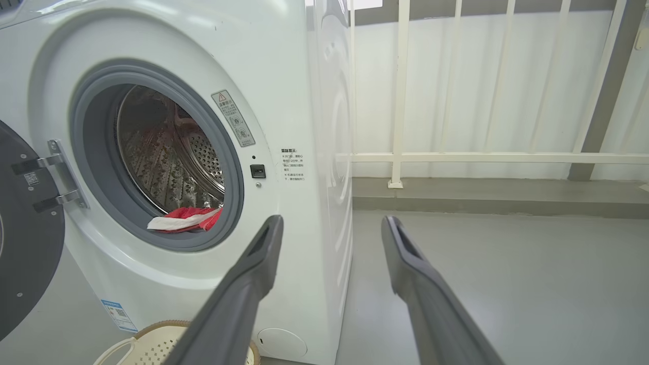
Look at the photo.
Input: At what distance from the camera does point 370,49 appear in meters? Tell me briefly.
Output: The camera is separated from point 370,49 by 1.025 meters.
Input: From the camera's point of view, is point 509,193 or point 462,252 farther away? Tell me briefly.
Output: From the camera's viewpoint, the farther of point 462,252 and point 509,193 is point 509,193.
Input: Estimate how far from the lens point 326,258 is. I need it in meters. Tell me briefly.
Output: The distance between the lens and point 326,258 is 0.417 meters.
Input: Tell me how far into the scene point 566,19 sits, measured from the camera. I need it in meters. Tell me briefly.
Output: The camera is separated from point 566,19 by 0.829 meters.
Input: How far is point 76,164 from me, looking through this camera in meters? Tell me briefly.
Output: Seen from the camera, point 76,164 lies at a depth of 0.450 meters.
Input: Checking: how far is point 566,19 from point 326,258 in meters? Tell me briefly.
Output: Between point 566,19 and point 326,258, the distance is 1.200 meters.
